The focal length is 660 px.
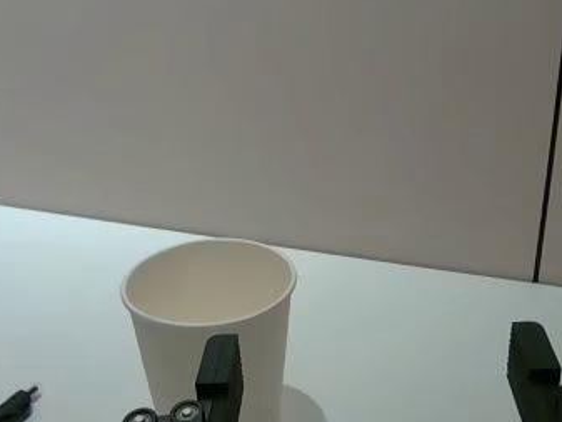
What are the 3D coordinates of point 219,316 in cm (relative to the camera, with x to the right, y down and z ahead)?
(-3.5, 6.1, 39.9)

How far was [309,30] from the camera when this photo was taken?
525 mm

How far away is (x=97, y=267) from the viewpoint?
597 mm

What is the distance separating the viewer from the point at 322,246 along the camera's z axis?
60.8cm

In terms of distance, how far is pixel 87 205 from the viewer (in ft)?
2.247

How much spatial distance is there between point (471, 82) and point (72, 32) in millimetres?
358

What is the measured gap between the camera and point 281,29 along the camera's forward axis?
533 mm

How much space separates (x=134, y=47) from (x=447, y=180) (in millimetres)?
298

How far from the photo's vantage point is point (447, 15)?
0.479 meters

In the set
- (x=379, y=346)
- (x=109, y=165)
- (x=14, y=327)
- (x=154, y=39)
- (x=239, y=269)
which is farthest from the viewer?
(x=109, y=165)

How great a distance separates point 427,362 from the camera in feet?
1.514

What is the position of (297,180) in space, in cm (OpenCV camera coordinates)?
(1.6, -2.7, 58.9)

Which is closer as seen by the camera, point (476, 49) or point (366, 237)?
point (476, 49)

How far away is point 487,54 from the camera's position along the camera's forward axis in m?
0.480

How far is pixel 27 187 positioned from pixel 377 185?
14.41 inches

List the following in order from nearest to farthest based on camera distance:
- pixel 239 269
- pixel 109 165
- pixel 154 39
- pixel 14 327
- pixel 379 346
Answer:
pixel 239 269
pixel 379 346
pixel 14 327
pixel 154 39
pixel 109 165

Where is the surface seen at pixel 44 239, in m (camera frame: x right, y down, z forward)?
(-0.218, 0.025, 0.643)

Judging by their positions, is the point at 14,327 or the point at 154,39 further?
the point at 154,39

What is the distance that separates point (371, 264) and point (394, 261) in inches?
0.84

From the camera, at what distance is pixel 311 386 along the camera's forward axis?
44.6cm

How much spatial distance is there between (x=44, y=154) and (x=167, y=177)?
0.440ft

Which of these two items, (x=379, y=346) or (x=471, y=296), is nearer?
(x=379, y=346)

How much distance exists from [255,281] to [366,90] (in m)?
0.216
